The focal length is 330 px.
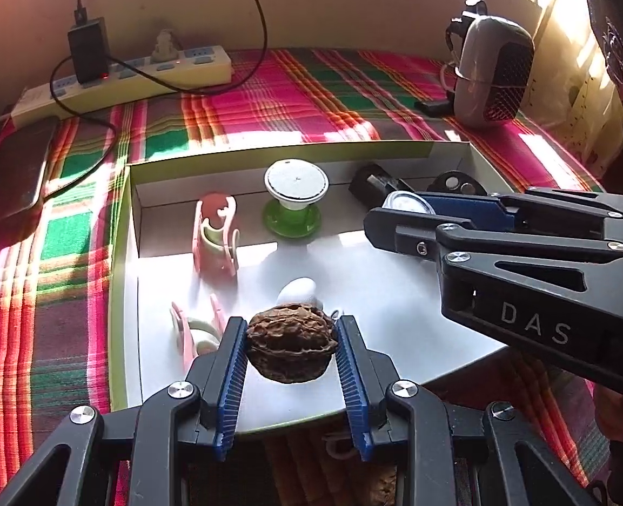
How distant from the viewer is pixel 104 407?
11.8cm

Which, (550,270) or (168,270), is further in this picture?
(168,270)

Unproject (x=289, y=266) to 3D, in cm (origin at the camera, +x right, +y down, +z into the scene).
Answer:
(-1.2, 0.7, 17.8)

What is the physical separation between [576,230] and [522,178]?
20.4 cm

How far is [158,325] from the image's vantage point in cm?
14.5

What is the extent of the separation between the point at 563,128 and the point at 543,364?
69.7 centimetres

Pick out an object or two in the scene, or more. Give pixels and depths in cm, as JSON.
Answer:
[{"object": "white tray", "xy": [399, 306], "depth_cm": 17.2}]

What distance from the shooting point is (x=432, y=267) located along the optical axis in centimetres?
19.1

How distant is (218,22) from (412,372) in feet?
1.49

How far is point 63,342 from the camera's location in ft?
0.43

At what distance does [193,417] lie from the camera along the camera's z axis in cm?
7.2

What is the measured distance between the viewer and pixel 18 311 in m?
0.13

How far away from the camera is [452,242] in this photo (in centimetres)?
10.1

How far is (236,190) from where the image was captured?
200 mm

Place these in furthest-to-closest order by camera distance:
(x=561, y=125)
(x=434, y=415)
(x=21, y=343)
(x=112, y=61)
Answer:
(x=561, y=125), (x=112, y=61), (x=21, y=343), (x=434, y=415)

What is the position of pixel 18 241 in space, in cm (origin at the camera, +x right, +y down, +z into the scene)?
(-19.5, -0.6, 15.9)

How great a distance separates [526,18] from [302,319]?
780 mm

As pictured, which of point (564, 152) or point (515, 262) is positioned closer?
point (515, 262)
